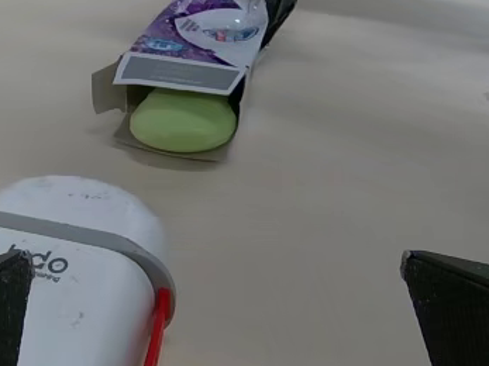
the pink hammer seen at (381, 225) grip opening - No pink hammer visible.
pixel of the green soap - (182, 124)
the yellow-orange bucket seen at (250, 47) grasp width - Yellow-orange bucket not found.
